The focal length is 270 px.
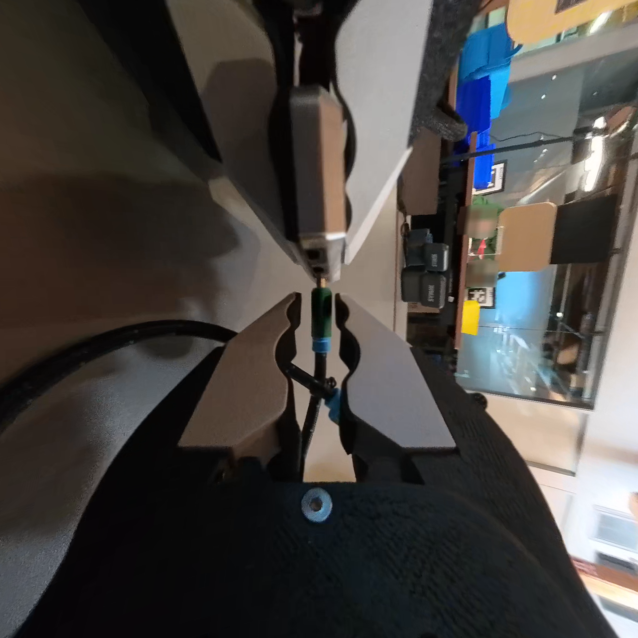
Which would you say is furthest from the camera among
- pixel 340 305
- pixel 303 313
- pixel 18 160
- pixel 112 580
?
pixel 303 313

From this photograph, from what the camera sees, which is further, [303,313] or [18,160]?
[303,313]

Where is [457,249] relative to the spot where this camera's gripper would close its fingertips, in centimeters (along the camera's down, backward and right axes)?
(-41.3, -149.5, 85.1)

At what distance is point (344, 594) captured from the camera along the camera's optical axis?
4.0 cm

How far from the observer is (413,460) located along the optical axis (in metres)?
0.062

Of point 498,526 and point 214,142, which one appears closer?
point 498,526

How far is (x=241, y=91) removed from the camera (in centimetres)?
8.1

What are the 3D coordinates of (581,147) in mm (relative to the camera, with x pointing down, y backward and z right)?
(-785, -1221, 1197)

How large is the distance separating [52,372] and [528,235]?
6.042ft

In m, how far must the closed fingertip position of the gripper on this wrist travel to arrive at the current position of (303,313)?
0.064

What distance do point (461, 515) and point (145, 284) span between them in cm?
11.8

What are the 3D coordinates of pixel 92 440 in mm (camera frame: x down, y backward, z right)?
(41, -91, -77)

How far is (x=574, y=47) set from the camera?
267.1 cm

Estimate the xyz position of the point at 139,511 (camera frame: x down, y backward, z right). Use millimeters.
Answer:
(38, -53, -35)

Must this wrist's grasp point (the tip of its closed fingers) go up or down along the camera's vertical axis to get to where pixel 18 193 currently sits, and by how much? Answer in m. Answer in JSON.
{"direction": "up", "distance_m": 0.021}

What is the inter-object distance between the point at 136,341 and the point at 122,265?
0.091 feet

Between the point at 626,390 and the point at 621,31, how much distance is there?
362.4 cm

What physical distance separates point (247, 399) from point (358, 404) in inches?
1.23

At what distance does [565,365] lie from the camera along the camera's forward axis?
3328 millimetres

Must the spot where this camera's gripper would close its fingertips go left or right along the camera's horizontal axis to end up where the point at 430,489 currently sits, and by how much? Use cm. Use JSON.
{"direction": "right", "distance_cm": 2.2}

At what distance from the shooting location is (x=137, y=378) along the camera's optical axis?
103 millimetres

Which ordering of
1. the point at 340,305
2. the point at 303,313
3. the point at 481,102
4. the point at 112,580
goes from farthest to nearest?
the point at 481,102, the point at 303,313, the point at 340,305, the point at 112,580

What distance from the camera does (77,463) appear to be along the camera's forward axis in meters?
0.087

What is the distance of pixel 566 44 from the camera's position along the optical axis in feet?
8.793

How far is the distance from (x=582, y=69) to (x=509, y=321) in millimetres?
2701

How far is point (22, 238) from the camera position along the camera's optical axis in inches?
2.89

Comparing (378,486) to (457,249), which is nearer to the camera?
(378,486)
